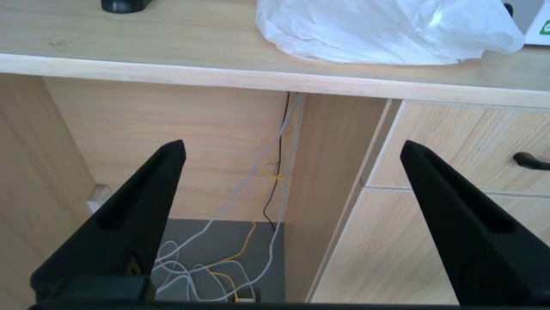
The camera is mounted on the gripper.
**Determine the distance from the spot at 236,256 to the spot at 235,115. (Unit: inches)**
roughly 23.3 in

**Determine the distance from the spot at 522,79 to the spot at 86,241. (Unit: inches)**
roughly 14.9 in

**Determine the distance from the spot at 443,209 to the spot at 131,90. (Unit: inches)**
roughly 35.7 in

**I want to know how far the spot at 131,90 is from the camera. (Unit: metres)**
Close to 0.838 m.

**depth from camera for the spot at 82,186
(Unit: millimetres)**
Estimated at 1006 mm.

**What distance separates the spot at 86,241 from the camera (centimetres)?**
The spot at 86,241 sits about 7.4 cm away.

